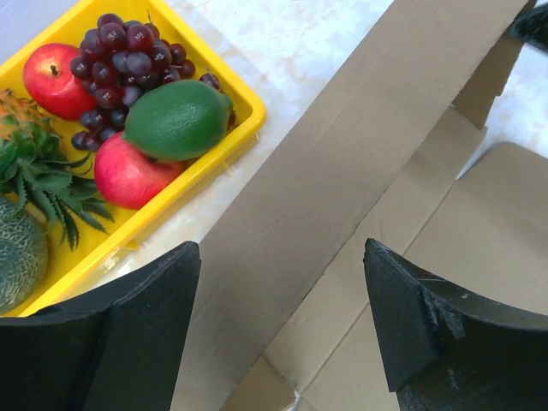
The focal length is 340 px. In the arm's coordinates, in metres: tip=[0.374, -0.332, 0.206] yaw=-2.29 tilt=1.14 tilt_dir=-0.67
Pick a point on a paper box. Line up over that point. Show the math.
Paper box: pixel (276, 239)
Where the gripper would land: (280, 249)
Error right in the image ≈ -0.002 m
Error up in the image ≈ 0.005 m
Image right, in the arm's axes = (cos(yaw), sin(yaw)) = (cos(-2.29), sin(-2.29)) = (-0.659, -0.752)
Image up, in the arm's axes = (-sin(yaw), cos(yaw)) = (0.752, -0.659)
Move = error right · image right + error up · image up = -0.002 · (-0.659, -0.752) + 0.005 · (0.752, -0.659) = (0.005, -0.002) m
Goal = tip + move = (0.374, -0.332) + (0.005, -0.002) = (0.379, -0.334) m
Distance to move = √(0.005² + (-0.002)²) = 0.005 m
Lined up before moving (within 0.02 m)? 0.005 < 0.02, so yes
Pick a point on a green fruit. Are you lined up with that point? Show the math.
Green fruit: pixel (180, 119)
Where the gripper would land: (280, 249)
Error right in the image ≈ -0.088 m
Error up in the image ≈ 0.113 m
Image right, in the arm's axes = (cos(yaw), sin(yaw)) = (cos(-2.29), sin(-2.29)) = (-0.659, -0.752)
Image up, in the arm's axes = (-sin(yaw), cos(yaw)) = (0.752, -0.659)
Move = error right · image right + error up · image up = -0.088 · (-0.659, -0.752) + 0.113 · (0.752, -0.659) = (0.143, -0.008) m
Goal = tip + move = (0.374, -0.332) + (0.143, -0.008) = (0.517, -0.340) m
Distance to move = √(0.143² + (-0.008)²) = 0.143 m
Lined up (within 0.02 m)? 0.143 ≥ 0.02, so no
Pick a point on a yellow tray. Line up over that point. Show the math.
Yellow tray: pixel (74, 270)
Where the gripper would land: (280, 249)
Error right in the image ≈ -0.198 m
Error up in the image ≈ 0.002 m
Image right, in the arm's axes = (cos(yaw), sin(yaw)) = (cos(-2.29), sin(-2.29)) = (-0.659, -0.752)
Image up, in the arm's axes = (-sin(yaw), cos(yaw)) = (0.752, -0.659)
Move = error right · image right + error up · image up = -0.198 · (-0.659, -0.752) + 0.002 · (0.752, -0.659) = (0.132, 0.148) m
Goal = tip + move = (0.374, -0.332) + (0.132, 0.148) = (0.506, -0.184) m
Distance to move = √(0.132² + 0.148²) = 0.198 m
Lined up before moving (within 0.02 m)? 0.198 ≥ 0.02, so no
